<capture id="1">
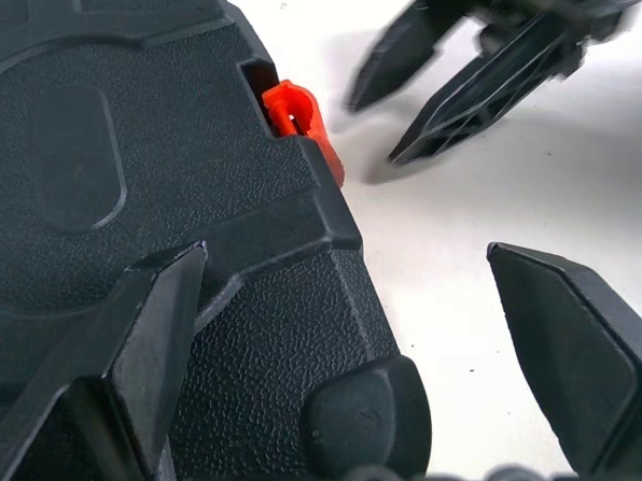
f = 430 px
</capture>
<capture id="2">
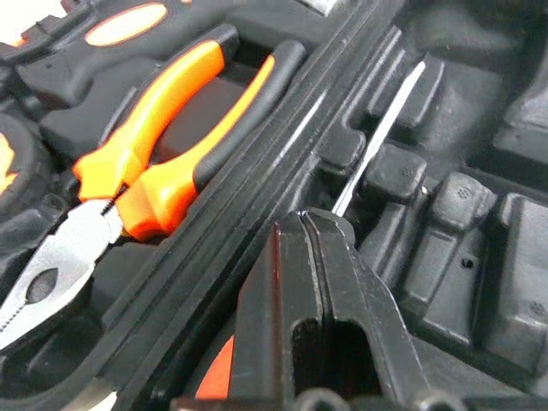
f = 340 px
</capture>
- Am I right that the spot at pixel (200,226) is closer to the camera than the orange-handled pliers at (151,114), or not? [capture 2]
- Yes.
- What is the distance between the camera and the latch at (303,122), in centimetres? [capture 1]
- About 14.0 centimeters from the camera.
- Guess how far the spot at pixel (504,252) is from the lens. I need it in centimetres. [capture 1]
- Approximately 9.4 centimeters.
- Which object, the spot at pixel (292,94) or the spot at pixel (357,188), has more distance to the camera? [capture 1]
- The farther one is the spot at pixel (357,188).
